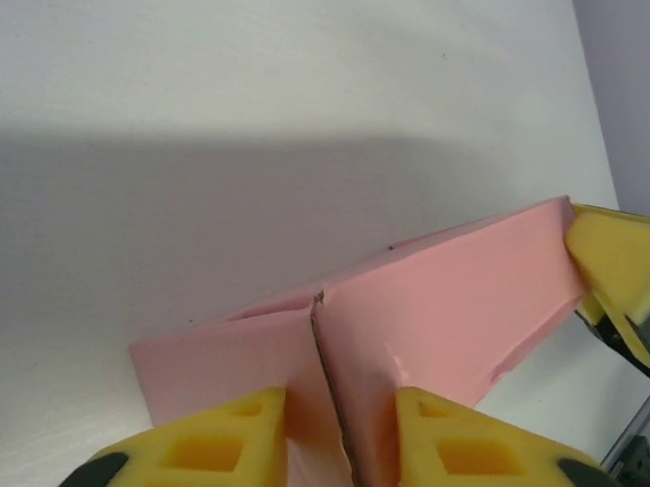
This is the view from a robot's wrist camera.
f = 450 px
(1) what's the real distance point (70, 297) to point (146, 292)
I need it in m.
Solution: approx. 0.024 meters
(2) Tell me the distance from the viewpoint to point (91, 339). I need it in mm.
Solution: approx. 142 millimeters
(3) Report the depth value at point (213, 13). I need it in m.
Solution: approx. 0.195 meters
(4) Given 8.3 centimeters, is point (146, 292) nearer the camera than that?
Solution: nope
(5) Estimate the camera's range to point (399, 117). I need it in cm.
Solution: approx. 27.4 centimeters
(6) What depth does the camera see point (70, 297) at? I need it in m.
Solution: approx. 0.141 meters
